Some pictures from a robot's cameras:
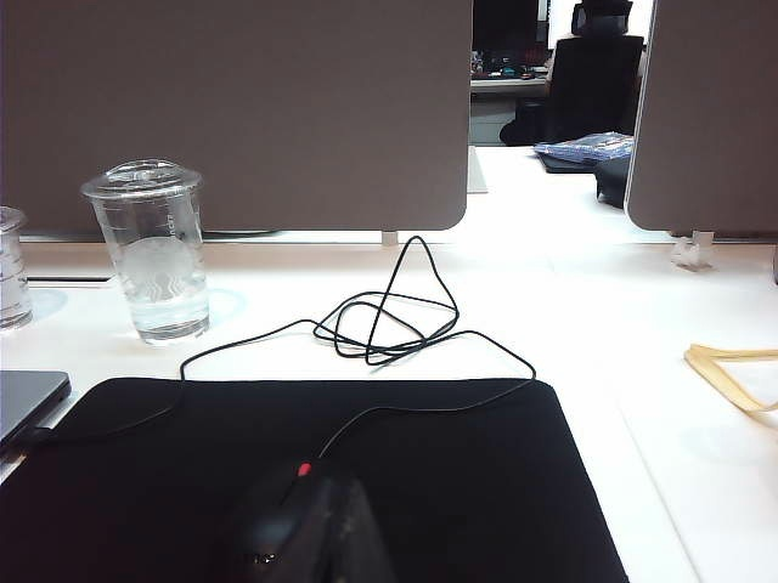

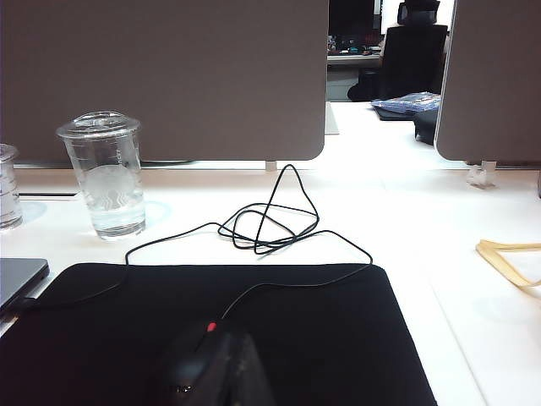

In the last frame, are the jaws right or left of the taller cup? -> Right
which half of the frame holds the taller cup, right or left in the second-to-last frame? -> Left
